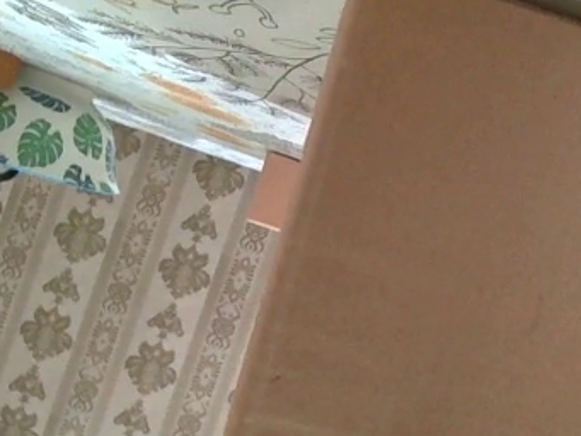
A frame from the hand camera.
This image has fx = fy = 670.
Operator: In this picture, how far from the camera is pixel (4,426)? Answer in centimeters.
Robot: The depth is 89.2 cm.
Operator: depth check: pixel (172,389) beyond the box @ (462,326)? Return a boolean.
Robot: True
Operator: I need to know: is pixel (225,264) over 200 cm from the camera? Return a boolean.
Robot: False
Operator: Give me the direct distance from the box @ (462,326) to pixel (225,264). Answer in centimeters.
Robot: It comes to 82.4 cm.
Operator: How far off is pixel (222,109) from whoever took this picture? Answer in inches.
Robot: It's 10.7 in away.
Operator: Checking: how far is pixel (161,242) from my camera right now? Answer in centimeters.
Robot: It's 88.3 cm away.
